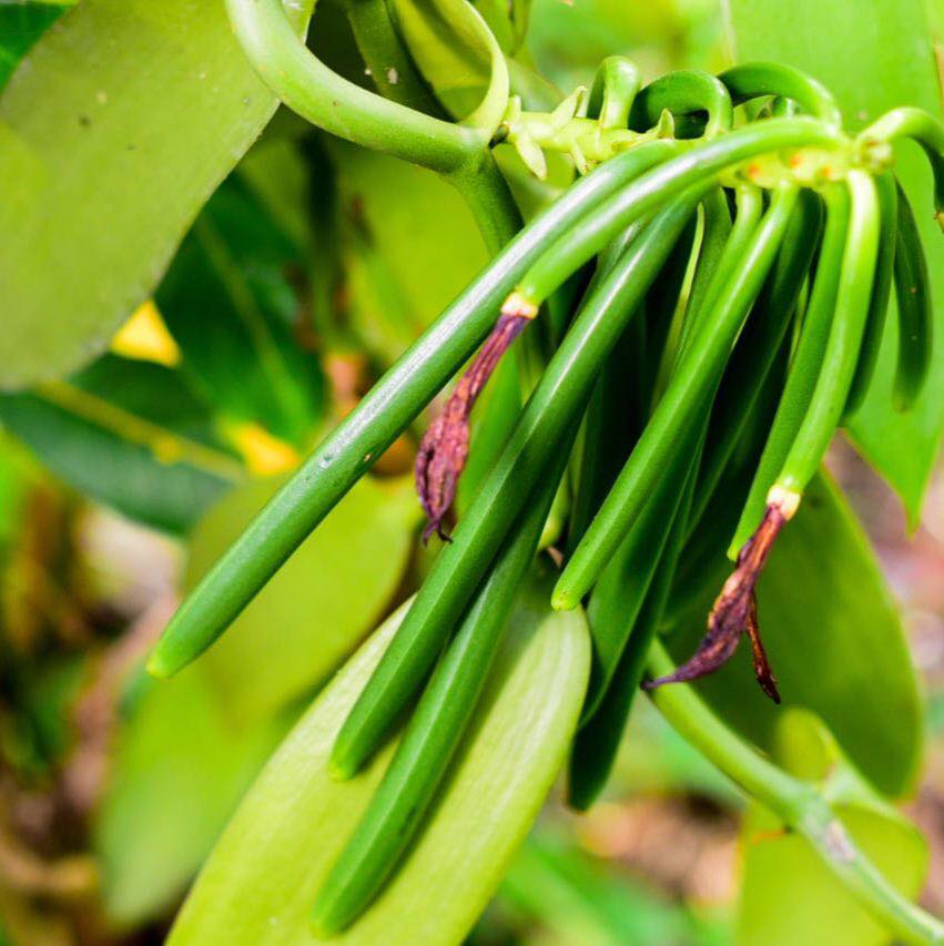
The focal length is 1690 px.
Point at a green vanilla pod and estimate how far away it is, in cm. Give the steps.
Pixel: (505, 489)
Edge pixels: (336, 773), (691, 196)
Apparent size = √((691 − 336)² + (773 − 196)²) = 677 px
True size ≈ 14.0 cm
Depth = focal length × true size ÷ apparent size = 1690 × 14.0 ÷ 677 = 34.9 cm
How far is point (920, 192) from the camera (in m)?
0.416
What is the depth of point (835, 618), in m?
0.462
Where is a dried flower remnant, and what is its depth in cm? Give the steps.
Pixel: (455, 425)
Edge pixels: (424, 542), (508, 307)
Apparent size = √((508 − 424)² + (542 − 307)²) = 250 px
True size ≈ 4.7 cm
Depth = focal length × true size ÷ apparent size = 1690 × 4.7 ÷ 250 = 31.8 cm
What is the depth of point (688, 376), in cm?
33.5
